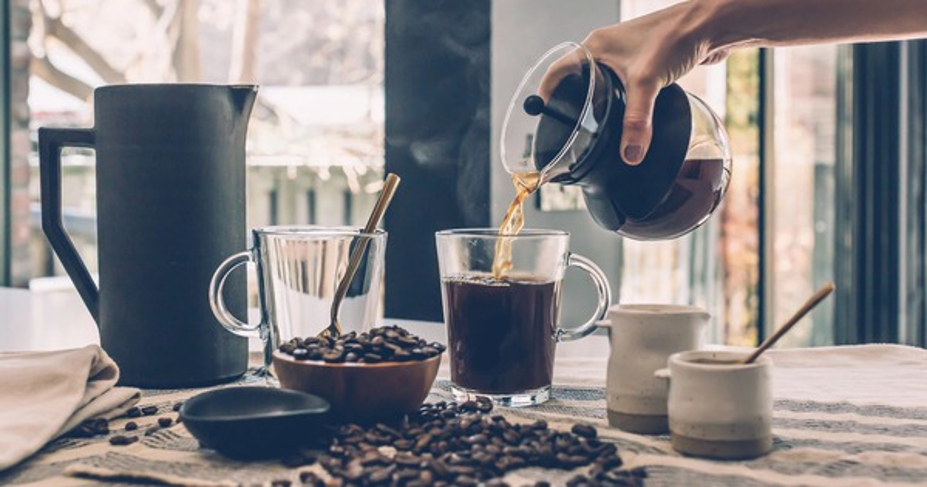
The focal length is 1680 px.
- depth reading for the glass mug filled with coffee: 107.8 cm.
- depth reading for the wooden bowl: 100.0 cm.
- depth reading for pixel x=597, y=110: 109.3 cm.
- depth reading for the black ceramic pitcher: 113.0 cm.
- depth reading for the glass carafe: 108.9 cm.
